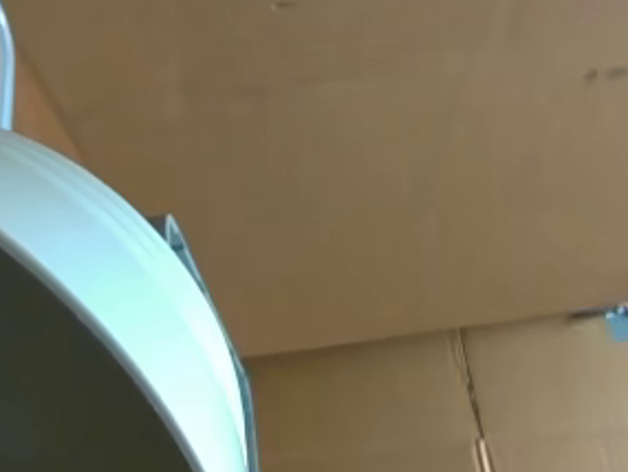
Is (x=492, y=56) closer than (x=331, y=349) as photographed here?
Yes

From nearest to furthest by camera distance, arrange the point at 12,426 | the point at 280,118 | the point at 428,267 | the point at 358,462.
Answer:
the point at 12,426
the point at 280,118
the point at 428,267
the point at 358,462

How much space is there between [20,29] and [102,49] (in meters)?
0.070

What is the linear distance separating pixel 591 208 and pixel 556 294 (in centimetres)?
22.3

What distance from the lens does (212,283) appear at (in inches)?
38.74

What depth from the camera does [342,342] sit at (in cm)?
118.8

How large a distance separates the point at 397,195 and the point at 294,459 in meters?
0.530

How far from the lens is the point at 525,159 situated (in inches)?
32.99

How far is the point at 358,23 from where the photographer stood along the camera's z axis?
2.112 feet

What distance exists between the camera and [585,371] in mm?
1145

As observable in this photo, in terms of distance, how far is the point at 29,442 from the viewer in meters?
0.130

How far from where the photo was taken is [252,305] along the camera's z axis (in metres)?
1.052

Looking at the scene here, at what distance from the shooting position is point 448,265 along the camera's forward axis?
1016 mm

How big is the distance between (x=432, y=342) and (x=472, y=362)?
0.074 metres

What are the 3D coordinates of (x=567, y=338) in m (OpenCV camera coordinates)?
(0.401, 0.165, 1.175)

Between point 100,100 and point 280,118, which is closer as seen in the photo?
point 100,100

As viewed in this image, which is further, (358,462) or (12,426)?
(358,462)

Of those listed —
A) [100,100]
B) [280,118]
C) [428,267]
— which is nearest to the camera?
[100,100]

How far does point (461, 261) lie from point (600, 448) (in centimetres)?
36.6

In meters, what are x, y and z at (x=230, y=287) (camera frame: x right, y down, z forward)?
(-0.120, 0.074, 1.002)

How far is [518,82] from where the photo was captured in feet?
2.397

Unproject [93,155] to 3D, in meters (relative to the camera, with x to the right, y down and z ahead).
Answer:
(-0.232, -0.084, 0.740)

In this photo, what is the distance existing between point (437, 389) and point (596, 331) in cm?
26.3
